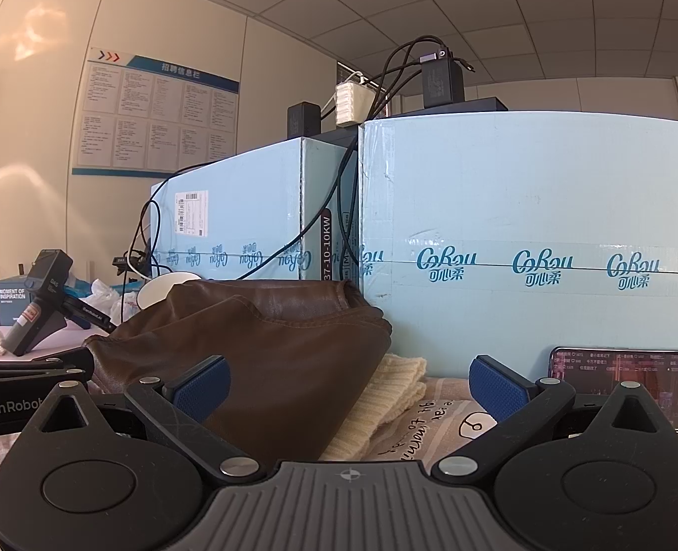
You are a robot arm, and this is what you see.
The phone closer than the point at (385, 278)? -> Yes
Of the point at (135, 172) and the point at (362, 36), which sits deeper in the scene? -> The point at (362, 36)
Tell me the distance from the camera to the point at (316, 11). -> ~281.6 centimetres
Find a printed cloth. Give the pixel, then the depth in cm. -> (440, 430), 25.0 centimetres
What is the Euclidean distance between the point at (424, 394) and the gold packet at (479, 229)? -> This photo doesn't show any gold packet.
